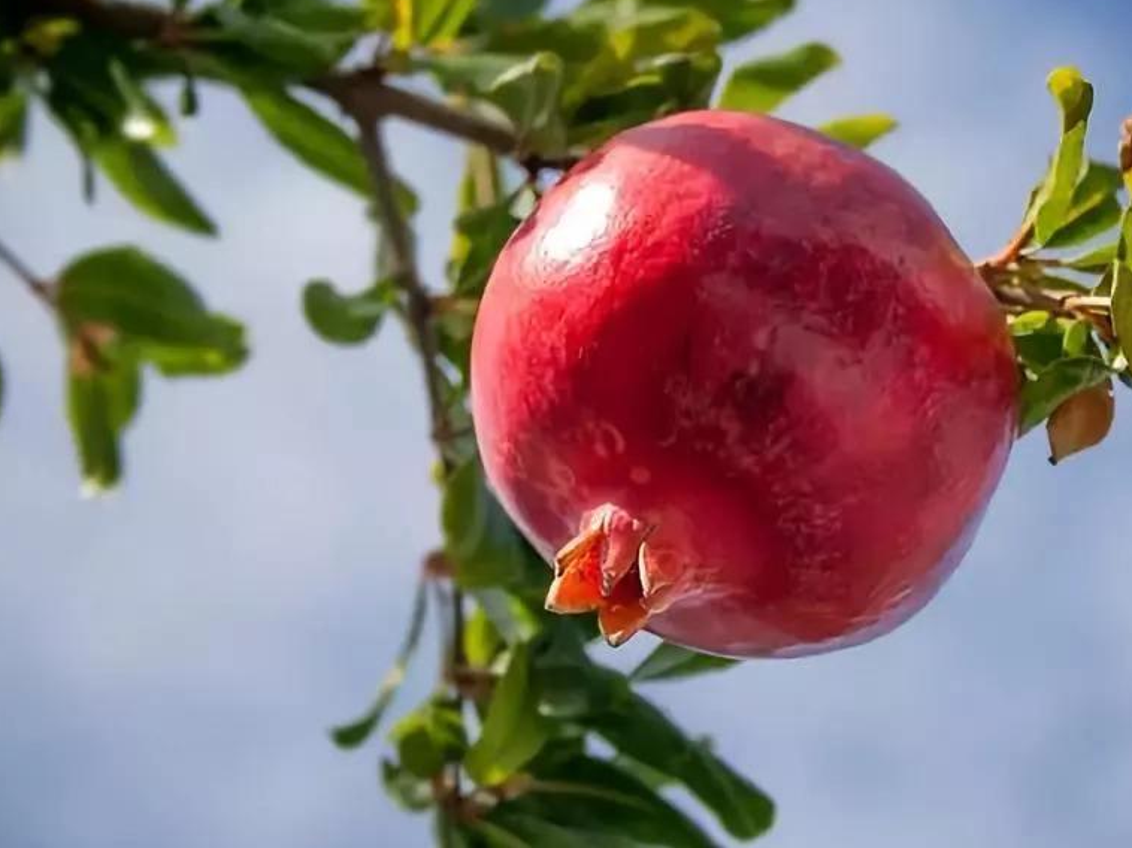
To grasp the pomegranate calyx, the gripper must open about 0.019 m.
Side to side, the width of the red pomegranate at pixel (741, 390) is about 0.088 m.
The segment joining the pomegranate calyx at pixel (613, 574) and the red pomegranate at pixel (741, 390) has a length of 0.035 m.
